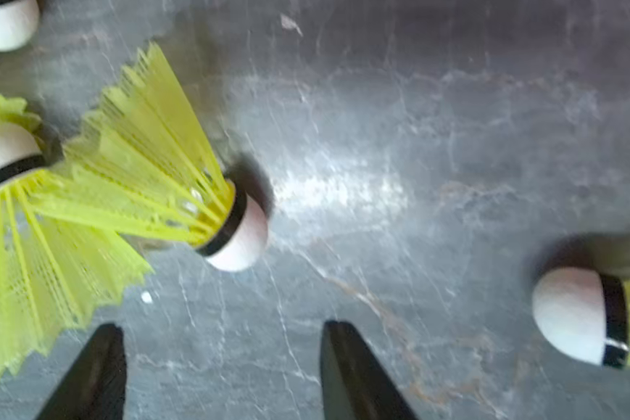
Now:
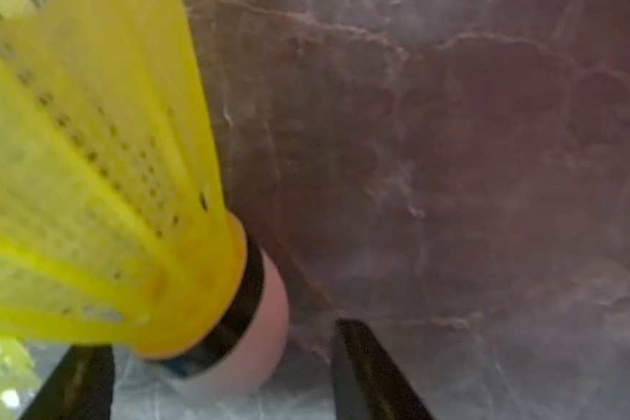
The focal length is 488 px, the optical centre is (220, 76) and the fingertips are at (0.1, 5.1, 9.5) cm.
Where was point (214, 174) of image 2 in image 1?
[213, 162]
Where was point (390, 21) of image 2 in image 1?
[296, 72]
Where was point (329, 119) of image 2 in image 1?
[277, 127]
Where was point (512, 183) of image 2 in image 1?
[385, 145]
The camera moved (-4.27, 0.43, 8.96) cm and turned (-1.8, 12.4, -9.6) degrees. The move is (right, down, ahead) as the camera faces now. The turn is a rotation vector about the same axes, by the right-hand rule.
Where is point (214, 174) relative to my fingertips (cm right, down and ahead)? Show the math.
In image 1: (213, 162)
Lens distortion: small
Corrected for the turn = (213, 162) rotated by (1.8, -12.4, 9.6) degrees = (93, 137)
Disparity in x = 93 - 214 = -121 px
Pixels from centre = 93 - 220 = -127 px
Depth = (focal length * move right - pixels from centre * move ahead) / disparity = (488 * (-4.27) - (-127) * 8.96) / (-121) = (-2083.76 - (-1137.92)) / (-121) = -945.84 / (-121) = 7.8 cm
Right of the camera = (x - centre x) * depth / focal length = (214 - 220) * 7.8 / 488 = -0.1 cm
Down from the camera = (y - centre y) * depth / focal length = (174 - 76) * 7.8 / 488 = 1.6 cm
From the fingertips = (right, down, depth) - fingertips = (-0.1, 1.6, 7.8) - (0.1, 5.1, 9.5) = (-0.2, -3.5, -1.7) cm
Would the fingertips close on that exact spot? no
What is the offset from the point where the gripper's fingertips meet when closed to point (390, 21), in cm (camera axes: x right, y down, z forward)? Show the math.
In image 1: (296, 72)
Lens distortion: small
Corrected for the turn = (296, 72) rotated by (1.8, -12.4, 9.6) degrees = (191, 61)
Disparity in x = 191 - 390 = -199 px
Pixels from centre = 191 - 220 = -29 px
Depth = (focal length * move right - pixels from centre * move ahead) / disparity = (488 * (-4.27) - (-29) * 8.96) / (-199) = (-2083.76 - (-259.84)) / (-199) = -1823.92 / (-199) = 9.2 cm
Right of the camera = (x - centre x) * depth / focal length = (390 - 220) * 9.2 / 488 = 3.2 cm
Down from the camera = (y - centre y) * depth / focal length = (21 - 76) * 9.2 / 488 = -1.0 cm
From the fingertips = (right, down, depth) - fingertips = (3.2, -1.0, 9.2) - (0.1, 5.1, 9.5) = (3.1, -6.1, -0.3) cm
Would the fingertips close on that exact spot? no
